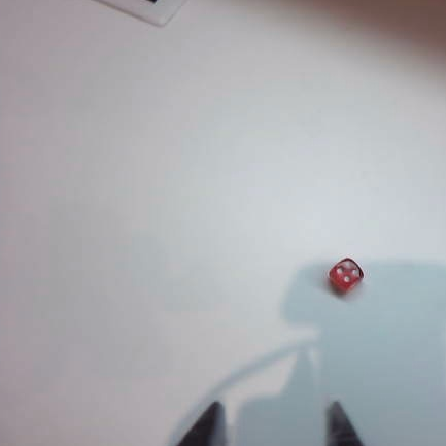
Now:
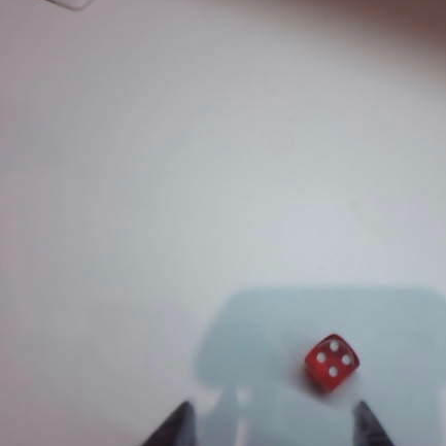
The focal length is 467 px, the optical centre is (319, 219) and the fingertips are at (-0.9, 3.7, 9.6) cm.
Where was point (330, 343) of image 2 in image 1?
[345, 263]
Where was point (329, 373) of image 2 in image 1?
[344, 280]
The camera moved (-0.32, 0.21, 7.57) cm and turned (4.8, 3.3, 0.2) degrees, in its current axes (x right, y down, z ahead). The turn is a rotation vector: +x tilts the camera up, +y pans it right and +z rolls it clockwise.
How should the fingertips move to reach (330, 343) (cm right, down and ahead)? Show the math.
Match in image 1: (345, 263)
Lens distortion: small
Without the rotation = (345, 263) rotated by (-4.8, -3.3, -0.2) degrees = (318, 303)
Parallax in y = 303 - 343 = -40 px
Pixels from centre = 303 - 219 = 84 px
Depth = (focal length * move down - pixels from centre * move ahead) / parallax = (467 * 0.21 - 84 * 7.57) / (-40) = (98.07 - 635.88) / (-40) = -537.81 / (-40) = 13.4 cm
Right of the camera = (x - centre x) * depth / focal length = (330 - 319) * 13.4 / 467 = 0.3 cm
Down from the camera = (y - centre y) * depth / focal length = (343 - 219) * 13.4 / 467 = 3.6 cm
From the fingertips = (right, down, depth) - fingertips = (0.3, 3.6, 13.4) - (-0.9, 3.7, 9.6) = (1.2, -0.1, 3.8) cm
Between the fingers? no
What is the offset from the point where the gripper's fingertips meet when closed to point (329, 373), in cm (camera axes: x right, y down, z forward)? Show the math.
Match in image 1: (344, 280)
Lens distortion: small
Without the rotation = (344, 280) rotated by (-4.8, -3.3, -0.2) degrees = (318, 320)
Parallax in y = 320 - 373 = -53 px
Pixels from centre = 320 - 219 = 101 px
Depth = (focal length * move down - pixels from centre * move ahead) / parallax = (467 * 0.21 - 101 * 7.57) / (-53) = (98.07 - 764.57) / (-53) = -666.5 / (-53) = 12.6 cm
Right of the camera = (x - centre x) * depth / focal length = (329 - 319) * 12.6 / 467 = 0.3 cm
Down from the camera = (y - centre y) * depth / focal length = (373 - 219) * 12.6 / 467 = 4.2 cm
From the fingertips = (right, down, depth) - fingertips = (0.3, 4.2, 12.6) - (-0.9, 3.7, 9.6) = (1.2, 0.5, 3.0) cm
Between the fingers? no
